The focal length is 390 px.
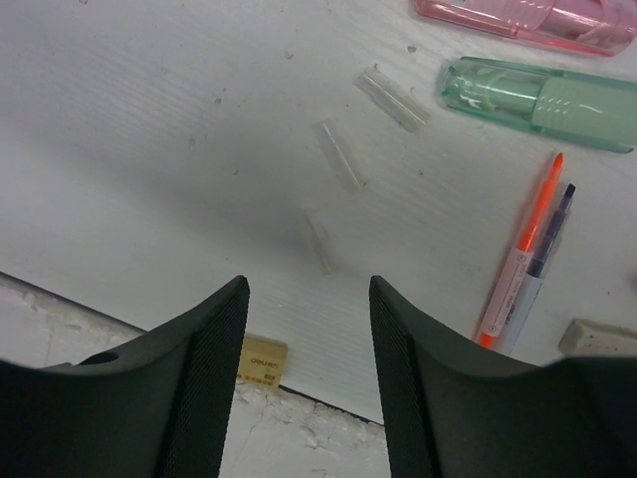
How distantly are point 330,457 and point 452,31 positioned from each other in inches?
9.42

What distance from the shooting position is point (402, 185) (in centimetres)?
17.9

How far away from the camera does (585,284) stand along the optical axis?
193 mm

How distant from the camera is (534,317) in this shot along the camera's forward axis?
0.662ft

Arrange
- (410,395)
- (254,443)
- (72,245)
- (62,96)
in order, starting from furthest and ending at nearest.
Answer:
(254,443) → (72,245) → (62,96) → (410,395)

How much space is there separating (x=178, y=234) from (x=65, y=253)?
64 mm

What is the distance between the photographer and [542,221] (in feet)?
0.58

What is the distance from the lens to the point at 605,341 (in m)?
0.20

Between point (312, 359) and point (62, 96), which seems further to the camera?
point (312, 359)

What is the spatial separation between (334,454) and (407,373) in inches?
7.16

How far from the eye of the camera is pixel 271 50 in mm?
161

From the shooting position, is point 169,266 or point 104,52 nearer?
point 104,52

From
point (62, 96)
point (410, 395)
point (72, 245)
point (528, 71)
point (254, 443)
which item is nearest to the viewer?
point (410, 395)

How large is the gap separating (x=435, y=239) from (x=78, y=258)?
0.18 meters

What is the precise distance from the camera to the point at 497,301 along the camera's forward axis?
194 mm

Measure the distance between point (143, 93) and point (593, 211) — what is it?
0.21 m

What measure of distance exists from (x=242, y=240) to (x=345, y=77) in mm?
90

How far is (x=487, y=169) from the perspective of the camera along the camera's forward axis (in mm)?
175

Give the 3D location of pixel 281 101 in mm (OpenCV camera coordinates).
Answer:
(-19, -61, 168)

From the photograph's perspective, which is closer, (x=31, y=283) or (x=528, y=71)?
(x=528, y=71)

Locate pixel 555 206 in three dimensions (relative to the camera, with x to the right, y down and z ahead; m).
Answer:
(0.106, -0.016, 0.177)

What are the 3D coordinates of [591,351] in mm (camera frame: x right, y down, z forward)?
(137, 56, 197)

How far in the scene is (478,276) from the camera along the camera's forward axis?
7.66 inches
